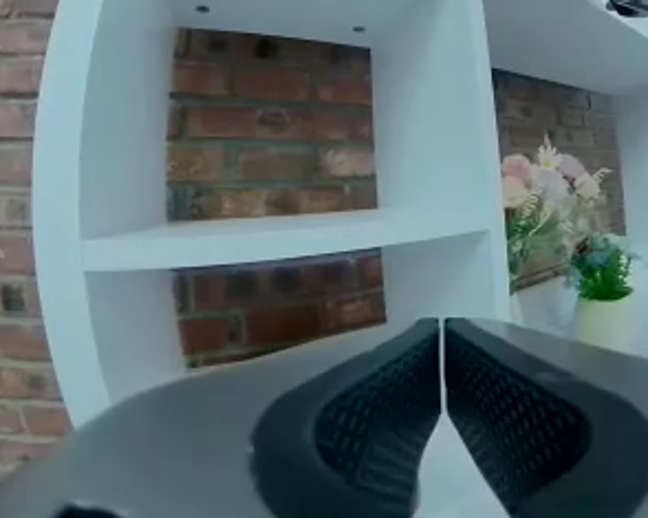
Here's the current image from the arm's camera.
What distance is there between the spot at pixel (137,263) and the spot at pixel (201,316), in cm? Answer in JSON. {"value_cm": 33.3}
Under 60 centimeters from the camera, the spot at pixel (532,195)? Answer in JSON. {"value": true}
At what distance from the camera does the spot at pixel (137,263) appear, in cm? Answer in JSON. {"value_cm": 17.8}
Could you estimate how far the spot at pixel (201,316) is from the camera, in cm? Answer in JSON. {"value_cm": 49.4}
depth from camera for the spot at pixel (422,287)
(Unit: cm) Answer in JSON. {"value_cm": 34.6}
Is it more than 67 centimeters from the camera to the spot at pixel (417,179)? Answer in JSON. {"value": false}
